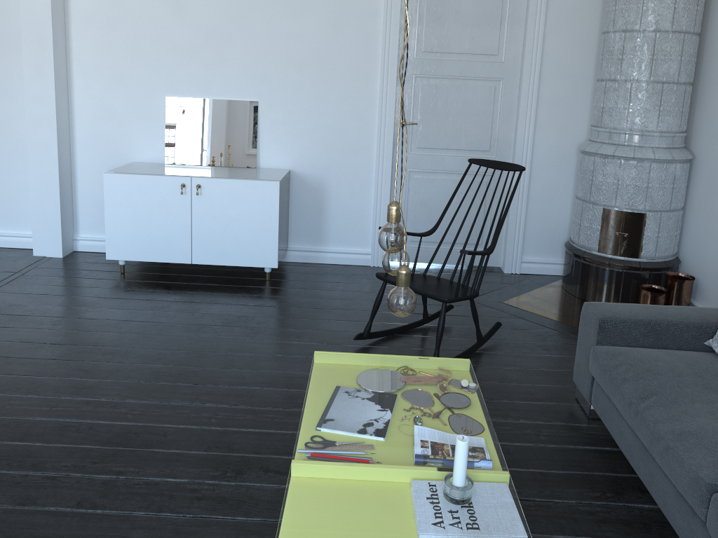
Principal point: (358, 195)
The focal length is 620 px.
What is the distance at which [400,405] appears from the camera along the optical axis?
1014 centimetres

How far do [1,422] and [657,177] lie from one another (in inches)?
151

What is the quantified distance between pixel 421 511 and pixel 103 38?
8627 millimetres

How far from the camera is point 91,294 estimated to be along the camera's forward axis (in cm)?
397

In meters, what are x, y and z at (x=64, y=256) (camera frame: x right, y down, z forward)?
(-2.25, 0.47, 4.72)

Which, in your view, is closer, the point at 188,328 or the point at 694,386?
the point at 694,386

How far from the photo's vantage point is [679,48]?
153 inches

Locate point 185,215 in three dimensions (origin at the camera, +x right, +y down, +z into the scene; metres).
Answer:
(-1.19, 0.14, 4.24)

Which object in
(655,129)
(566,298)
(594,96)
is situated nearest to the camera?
(655,129)

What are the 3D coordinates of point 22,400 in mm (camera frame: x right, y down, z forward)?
(-1464, 893, 2689)

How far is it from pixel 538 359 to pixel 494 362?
26 centimetres

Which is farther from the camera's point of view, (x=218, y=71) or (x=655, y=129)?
(x=218, y=71)

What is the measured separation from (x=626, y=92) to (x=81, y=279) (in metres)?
3.86

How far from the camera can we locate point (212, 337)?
3415 millimetres

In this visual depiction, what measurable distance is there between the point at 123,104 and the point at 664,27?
380 cm

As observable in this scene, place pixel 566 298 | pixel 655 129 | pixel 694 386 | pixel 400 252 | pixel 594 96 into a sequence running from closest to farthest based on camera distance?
pixel 400 252 < pixel 694 386 < pixel 655 129 < pixel 566 298 < pixel 594 96

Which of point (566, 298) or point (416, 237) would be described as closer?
point (566, 298)

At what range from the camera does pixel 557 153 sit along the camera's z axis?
4665mm

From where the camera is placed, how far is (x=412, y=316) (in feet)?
12.6

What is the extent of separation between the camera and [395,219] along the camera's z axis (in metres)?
1.54

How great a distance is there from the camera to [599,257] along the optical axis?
4.18m

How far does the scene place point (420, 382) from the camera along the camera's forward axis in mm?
10351

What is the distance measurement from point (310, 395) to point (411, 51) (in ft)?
21.0
